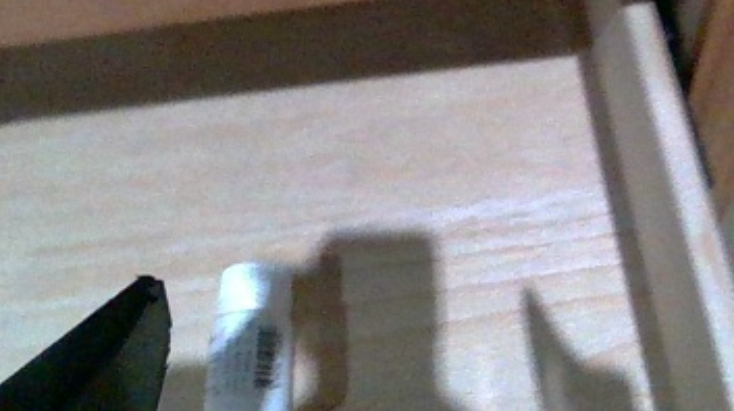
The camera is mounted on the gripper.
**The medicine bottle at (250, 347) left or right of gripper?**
left

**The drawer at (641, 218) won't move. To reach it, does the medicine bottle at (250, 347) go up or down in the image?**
up

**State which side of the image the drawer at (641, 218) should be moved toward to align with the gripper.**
left

